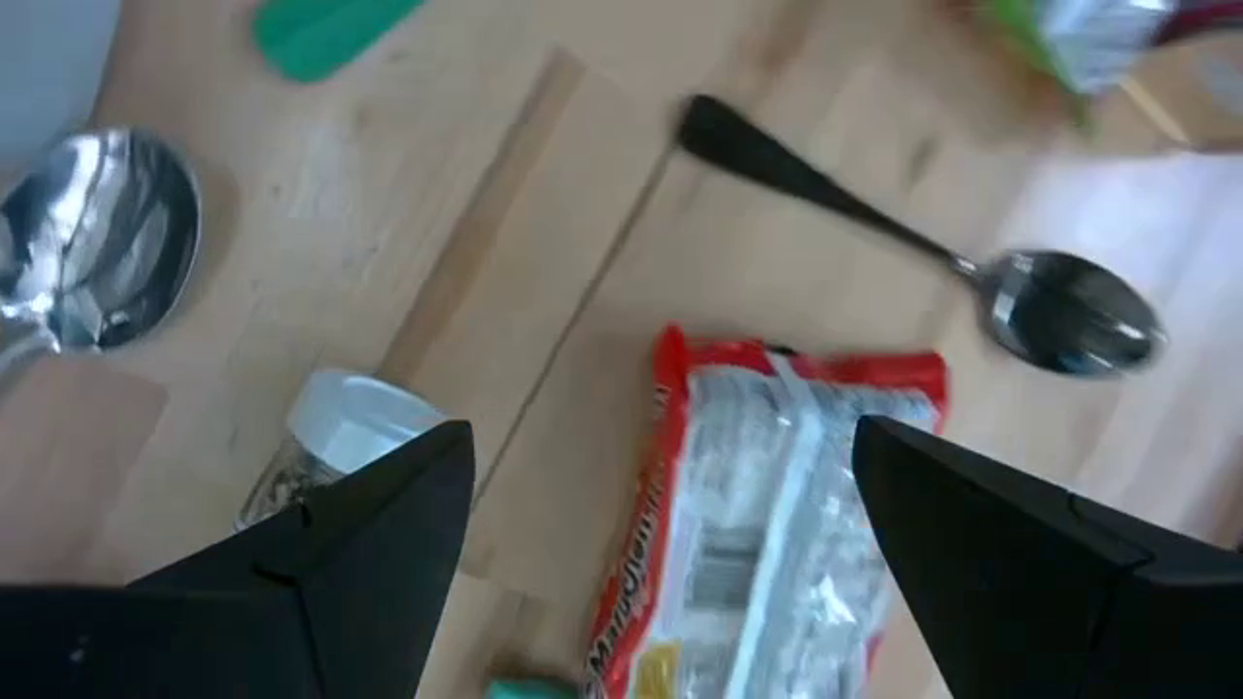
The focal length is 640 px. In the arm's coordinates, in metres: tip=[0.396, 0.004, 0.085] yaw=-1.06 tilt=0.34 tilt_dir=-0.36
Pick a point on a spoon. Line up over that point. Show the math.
Spoon: at (101, 210)
Going straight down, the gripper lands at: (572, 365)
Gap right in the image: about -0.114 m
Gap up in the image: about 0.044 m
Image right, in the arm's axes = (cos(yaw), sin(yaw)) = (cos(-1.06), sin(-1.06)) = (0.489, -0.872)
Image up, in the arm's axes = (-sin(yaw), cos(yaw)) = (0.872, 0.489)
Move = gap right * image right + gap up * image up = -0.114 * (0.489, -0.872) + 0.044 * (0.872, 0.489) = (-0.017, 0.121) m
New position = tip + move = (0.396, 0.004) + (-0.017, 0.121) = (0.379, 0.125) m
Distance to move = sqrt((-0.017)^2 + 0.121^2) = 0.122 m
Lined up to begin with (within 0.02 m)? 0.122 >= 0.02, so no
